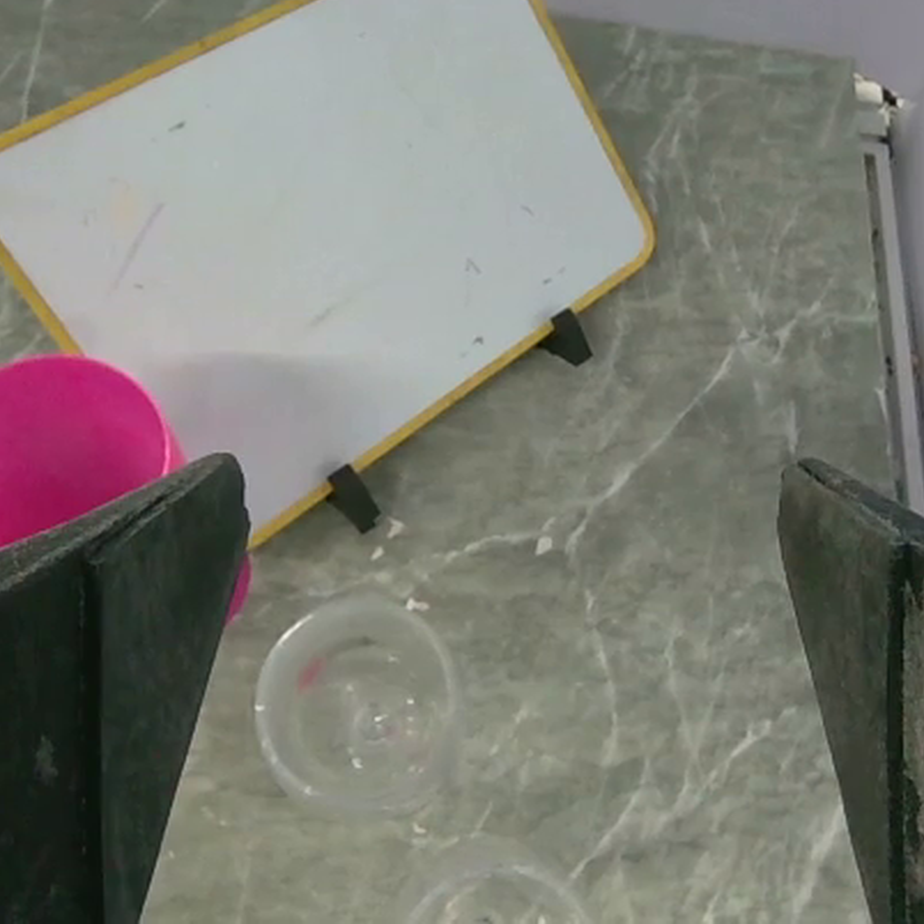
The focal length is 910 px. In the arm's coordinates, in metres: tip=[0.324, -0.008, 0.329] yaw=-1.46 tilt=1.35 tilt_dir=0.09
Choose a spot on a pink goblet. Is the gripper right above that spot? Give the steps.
Pink goblet: pixel (35, 470)
Spot straight below the gripper: (474, 700)
Offset right in the image ≈ -0.175 m
Offset up in the image ≈ 0.068 m
Image right, in the arm's axes = (cos(yaw), sin(yaw)) = (cos(-1.46), sin(-1.46)) = (0.111, -0.994)
Image up, in the arm's axes = (-sin(yaw), cos(yaw)) = (0.994, 0.111)
Move = offset right · image right + offset up · image up = -0.175 · (0.111, -0.994) + 0.068 · (0.994, 0.111) = (0.048, 0.181) m
New position = tip + move = (0.324, -0.008) + (0.048, 0.181) = (0.372, 0.173) m
Length of the move = √(0.048² + 0.181²) = 0.187 m
Lined up (within 0.02 m)? 0.187 ≥ 0.02, so no
